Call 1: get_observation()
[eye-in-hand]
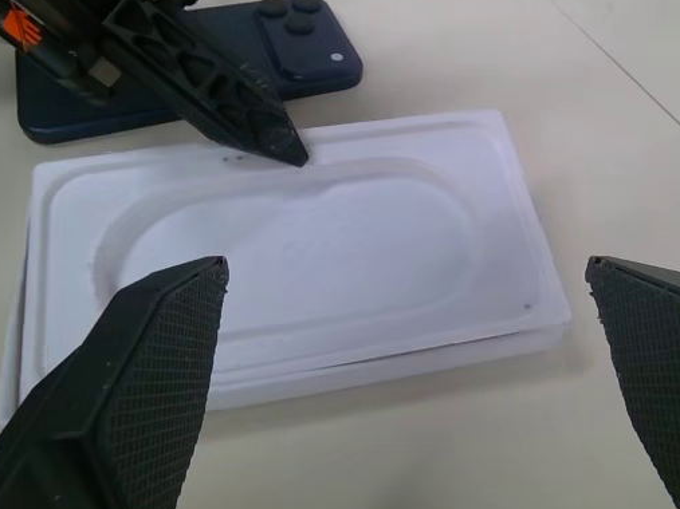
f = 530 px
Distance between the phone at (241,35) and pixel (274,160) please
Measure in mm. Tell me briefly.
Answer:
Roughly 112 mm.
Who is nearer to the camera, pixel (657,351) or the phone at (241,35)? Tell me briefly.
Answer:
Going with pixel (657,351).
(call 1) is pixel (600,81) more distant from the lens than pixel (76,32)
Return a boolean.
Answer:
true
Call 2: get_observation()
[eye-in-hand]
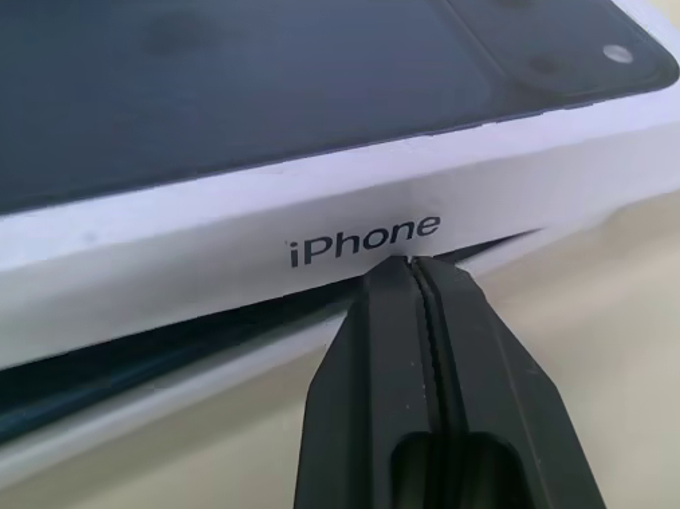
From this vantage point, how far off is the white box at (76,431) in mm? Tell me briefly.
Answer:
93 mm or so.
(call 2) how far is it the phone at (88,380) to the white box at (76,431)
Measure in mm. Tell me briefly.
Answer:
Close to 9 mm.
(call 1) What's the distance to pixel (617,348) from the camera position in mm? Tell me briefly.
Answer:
Roughly 89 mm from the viewpoint.
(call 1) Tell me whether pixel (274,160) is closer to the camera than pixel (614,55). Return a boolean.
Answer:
true
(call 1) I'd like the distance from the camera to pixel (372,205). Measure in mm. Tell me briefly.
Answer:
Roughly 203 mm.
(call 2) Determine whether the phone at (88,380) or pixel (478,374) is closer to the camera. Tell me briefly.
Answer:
Should be pixel (478,374).
